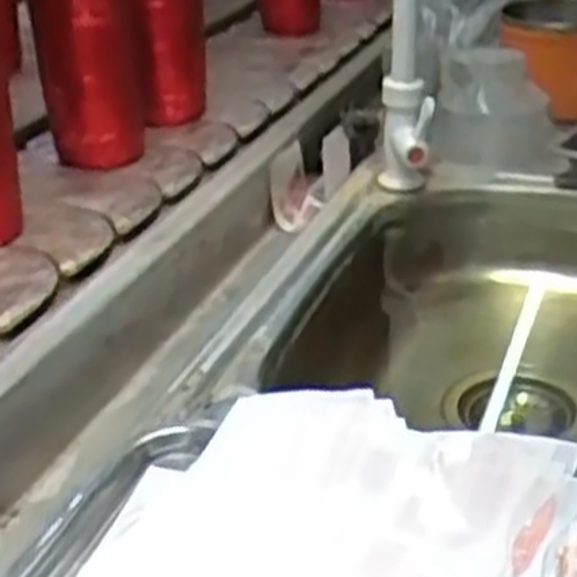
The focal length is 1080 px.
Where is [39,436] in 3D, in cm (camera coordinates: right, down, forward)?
(-14.0, 8.5, 62.8)

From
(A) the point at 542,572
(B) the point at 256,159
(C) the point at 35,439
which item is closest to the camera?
(A) the point at 542,572

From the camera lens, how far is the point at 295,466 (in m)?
0.546

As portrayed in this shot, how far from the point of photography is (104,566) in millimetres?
513

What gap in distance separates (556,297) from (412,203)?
18.2 cm

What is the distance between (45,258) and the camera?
2.517 feet

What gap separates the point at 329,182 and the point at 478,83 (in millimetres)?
152

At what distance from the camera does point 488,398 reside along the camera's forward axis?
726 mm

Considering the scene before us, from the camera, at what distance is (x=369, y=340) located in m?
0.965

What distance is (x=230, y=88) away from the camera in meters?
1.214

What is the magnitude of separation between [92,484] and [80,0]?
1.518ft

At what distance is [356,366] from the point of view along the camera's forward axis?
95.7cm

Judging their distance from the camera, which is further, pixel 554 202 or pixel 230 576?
pixel 554 202

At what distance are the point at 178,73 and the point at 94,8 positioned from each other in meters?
0.140

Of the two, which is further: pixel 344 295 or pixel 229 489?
pixel 344 295

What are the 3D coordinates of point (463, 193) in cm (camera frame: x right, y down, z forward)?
(15.1, -8.2, 92.4)

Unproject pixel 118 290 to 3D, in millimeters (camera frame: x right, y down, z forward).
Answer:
(-105, 2, 693)

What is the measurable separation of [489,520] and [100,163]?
1.827ft

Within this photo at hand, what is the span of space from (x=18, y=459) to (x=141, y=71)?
47.7 cm

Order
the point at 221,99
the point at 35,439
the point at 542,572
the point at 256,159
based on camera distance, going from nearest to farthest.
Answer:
the point at 542,572, the point at 35,439, the point at 256,159, the point at 221,99

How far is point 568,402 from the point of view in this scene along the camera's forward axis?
71.0 cm

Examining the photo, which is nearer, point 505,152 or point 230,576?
point 230,576

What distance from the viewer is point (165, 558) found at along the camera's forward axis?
51.3 centimetres
